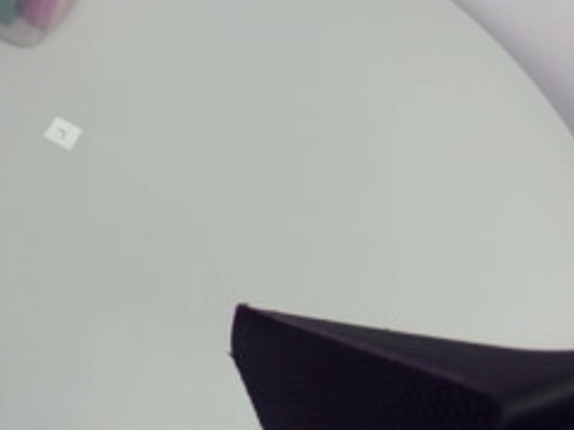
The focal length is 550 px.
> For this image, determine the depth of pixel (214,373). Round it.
25 centimetres
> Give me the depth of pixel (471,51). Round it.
57 centimetres
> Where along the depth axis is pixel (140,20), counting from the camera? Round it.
33 centimetres
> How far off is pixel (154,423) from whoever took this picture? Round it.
23 centimetres
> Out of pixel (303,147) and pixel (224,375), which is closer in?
Pixel (224,375)
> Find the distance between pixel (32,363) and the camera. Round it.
21 centimetres
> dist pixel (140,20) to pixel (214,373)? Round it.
22 centimetres
